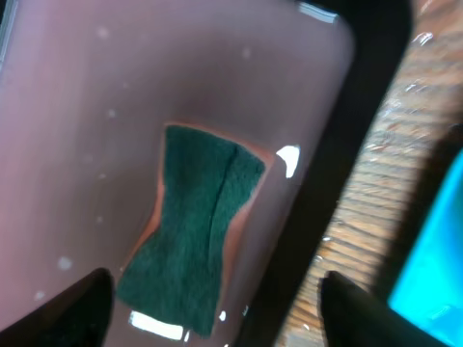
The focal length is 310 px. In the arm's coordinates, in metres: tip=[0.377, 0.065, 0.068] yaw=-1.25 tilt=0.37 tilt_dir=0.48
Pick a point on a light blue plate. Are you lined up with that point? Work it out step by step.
Light blue plate: pixel (446, 298)
Spot straight below the gripper: (221, 242)
Gap right in the picture ≈ 0.117 m
Gap up in the picture ≈ -0.036 m
Picture right, in the arm's axes = (cos(yaw), sin(yaw)) = (cos(-1.25), sin(-1.25)) = (0.315, -0.949)
Picture up, in the arm's axes = (-sin(yaw), cos(yaw)) = (0.949, 0.315)
Move = gap right × picture right + gap up × picture up = 0.117 × (0.315, -0.949) + (-0.036) × (0.949, 0.315) = (0.003, -0.122) m
Goal = tip + move = (0.377, 0.065) + (0.003, -0.122) = (0.380, -0.057) m
Length of the move = √(0.003² + (-0.122)²) = 0.122 m
Lined up (within 0.02 m)? 0.122 ≥ 0.02, so no
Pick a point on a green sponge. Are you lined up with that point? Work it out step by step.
Green sponge: pixel (212, 172)
Spot straight below the gripper: (221, 242)
Gap right in the picture ≈ -0.003 m
Gap up in the picture ≈ 0.032 m
Picture right, in the arm's axes = (cos(yaw), sin(yaw)) = (cos(-1.25), sin(-1.25)) = (0.315, -0.949)
Picture up, in the arm's axes = (-sin(yaw), cos(yaw)) = (0.949, 0.315)
Move = gap right × picture right + gap up × picture up = -0.003 × (0.315, -0.949) + 0.032 × (0.949, 0.315) = (0.029, 0.013) m
Goal = tip + move = (0.377, 0.065) + (0.029, 0.013) = (0.406, 0.078) m
Length of the move = √(0.029² + 0.013²) = 0.032 m
Lined up (within 0.02 m)? 0.032 ≥ 0.02, so no
